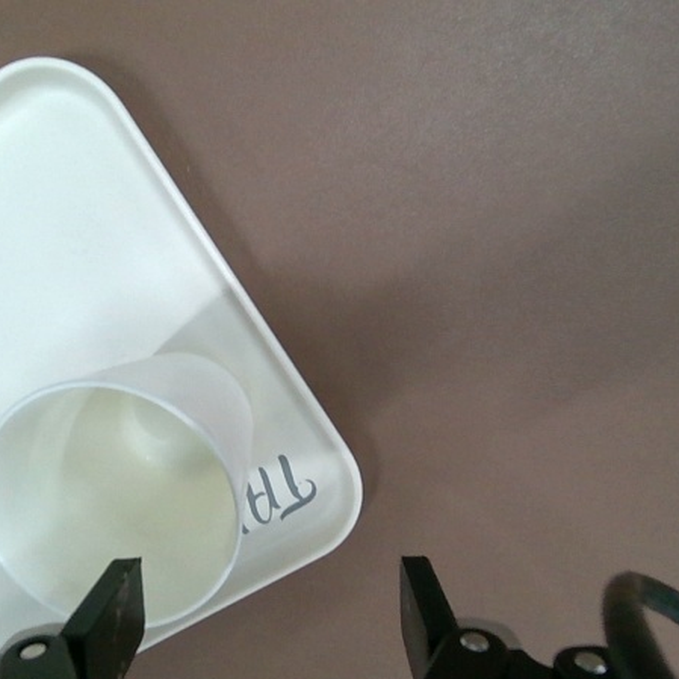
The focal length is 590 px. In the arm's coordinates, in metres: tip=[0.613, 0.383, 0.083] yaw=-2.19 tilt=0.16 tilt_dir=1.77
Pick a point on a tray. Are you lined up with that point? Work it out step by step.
Tray: pixel (24, 253)
Going straight down, the gripper lands at: (301, 465)
Gap right in the image ≈ -0.110 m
Gap up in the image ≈ 0.087 m
Image right, in the arm's axes = (cos(yaw), sin(yaw)) = (cos(-2.19), sin(-2.19)) = (-0.580, -0.814)
Image up, in the arm's axes = (-sin(yaw), cos(yaw)) = (0.814, -0.580)
Move = gap right × image right + gap up × image up = -0.110 × (-0.580, -0.814) + 0.087 × (0.814, -0.580) = (0.135, 0.039) m
Goal = tip + move = (0.613, 0.383) + (0.135, 0.039) = (0.748, 0.422) m
Distance to move = √(0.135² + 0.039²) = 0.141 m
Lined up (within 0.02 m)? 0.141 ≥ 0.02, so no
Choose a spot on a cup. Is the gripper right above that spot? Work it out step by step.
Cup: pixel (118, 461)
Going straight down, the gripper lands at: (301, 465)
Gap right in the image ≈ -0.070 m
Gap up in the image ≈ 0.008 m
Image right, in the arm's axes = (cos(yaw), sin(yaw)) = (cos(-2.19), sin(-2.19)) = (-0.580, -0.814)
Image up, in the arm's axes = (-sin(yaw), cos(yaw)) = (0.814, -0.580)
Move = gap right × image right + gap up × image up = -0.070 × (-0.580, -0.814) + 0.008 × (0.814, -0.580) = (0.047, 0.052) m
Goal = tip + move = (0.613, 0.383) + (0.047, 0.052) = (0.660, 0.435) m
Distance to move = √(0.047² + 0.052²) = 0.070 m
Lined up (within 0.02 m)? 0.070 ≥ 0.02, so no
